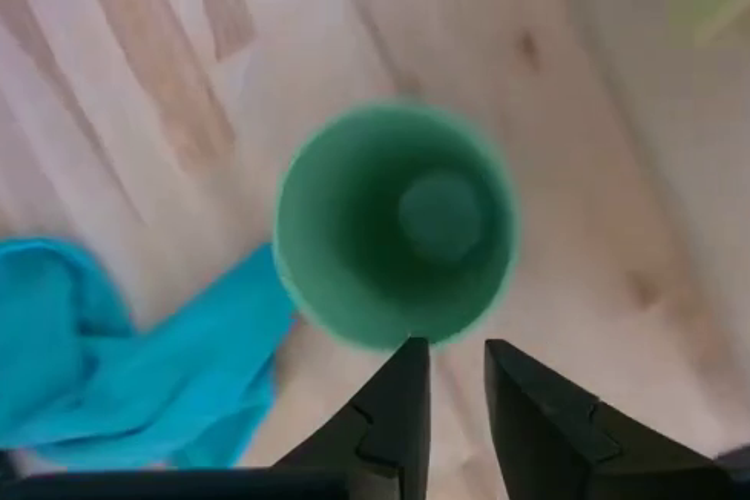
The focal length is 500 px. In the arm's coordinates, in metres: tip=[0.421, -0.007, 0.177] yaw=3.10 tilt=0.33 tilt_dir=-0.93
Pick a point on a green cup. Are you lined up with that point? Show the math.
Green cup: at (394, 226)
Spot straight below the gripper: (491, 311)
Gap right in the image ≈ -0.064 m
Gap up in the image ≈ 0.029 m
Image right, in the arm's axes = (cos(yaw), sin(yaw)) = (cos(3.10), sin(3.10)) = (-0.999, 0.042)
Image up, in the arm's axes = (-sin(yaw), cos(yaw)) = (-0.042, -0.999)
Move = gap right × image right + gap up × image up = -0.064 × (-0.999, 0.042) + 0.029 × (-0.042, -0.999) = (0.063, -0.032) m
Target = tip + move = (0.421, -0.007) + (0.063, -0.032) = (0.484, -0.039) m
Length of the move = √(0.063² + (-0.032)²) = 0.071 m
Lined up (within 0.02 m)? 0.071 ≥ 0.02, so no
